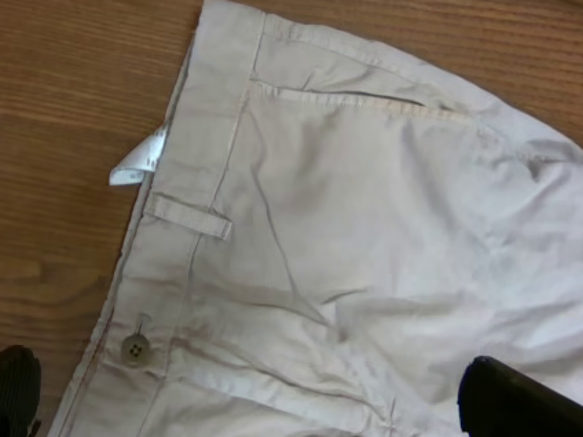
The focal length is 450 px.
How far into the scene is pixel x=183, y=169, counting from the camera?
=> 28.5 cm
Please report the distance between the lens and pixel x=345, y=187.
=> 30.6 cm
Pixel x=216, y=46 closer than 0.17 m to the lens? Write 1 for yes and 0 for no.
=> 0
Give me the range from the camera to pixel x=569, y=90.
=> 34.5 cm
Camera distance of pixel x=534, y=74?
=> 33.8 cm
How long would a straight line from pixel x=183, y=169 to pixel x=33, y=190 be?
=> 9.4 cm
